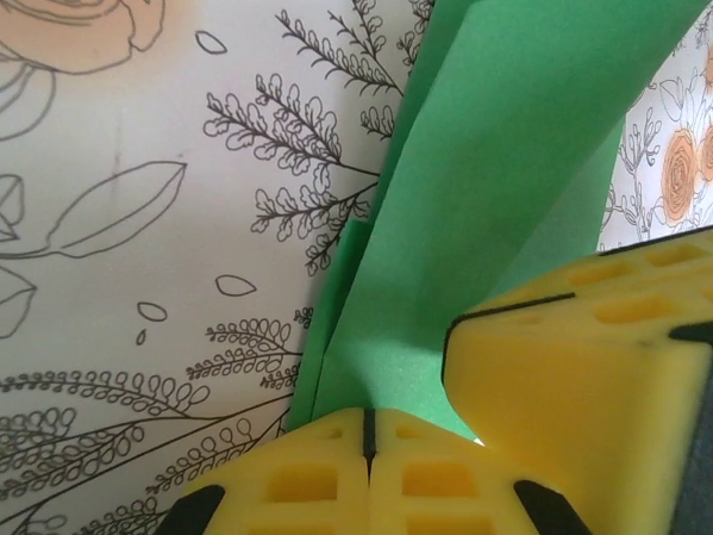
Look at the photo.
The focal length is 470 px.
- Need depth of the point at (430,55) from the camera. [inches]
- About 3.6 in.
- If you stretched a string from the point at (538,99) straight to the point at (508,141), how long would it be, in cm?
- About 0.9 cm.
